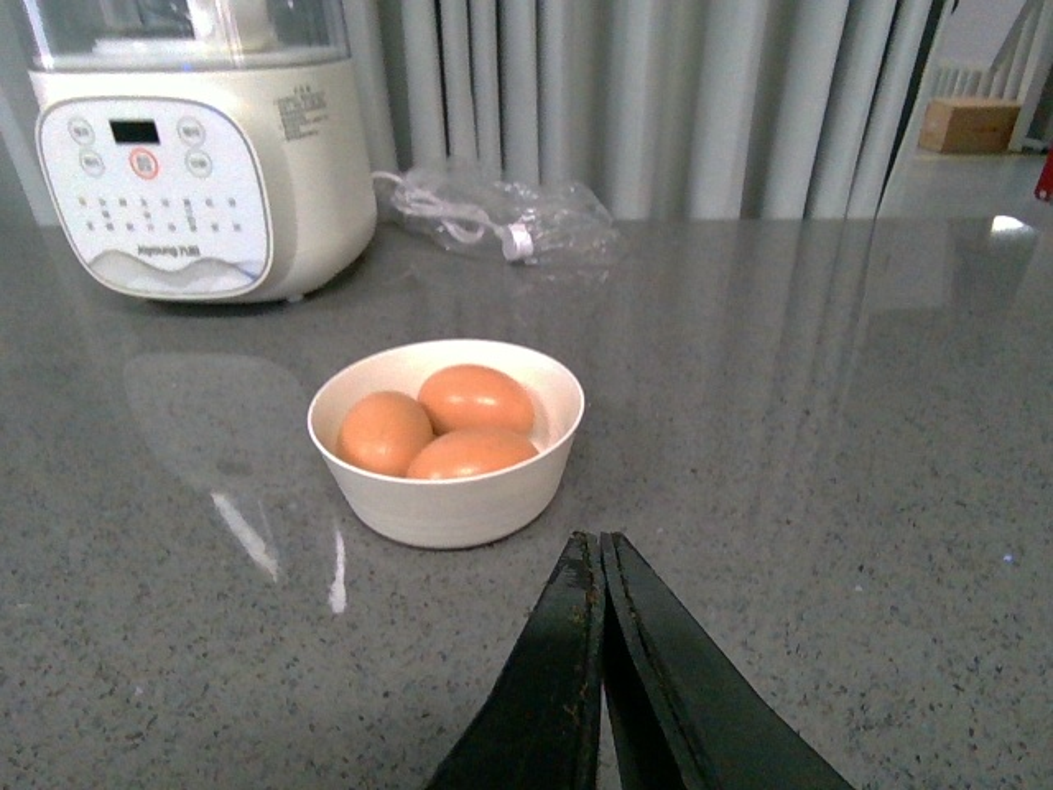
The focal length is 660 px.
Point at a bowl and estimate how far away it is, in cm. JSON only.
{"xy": [469, 511], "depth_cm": 25.3}
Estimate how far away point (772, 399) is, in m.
0.380
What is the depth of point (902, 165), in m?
0.714
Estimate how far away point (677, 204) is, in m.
0.753
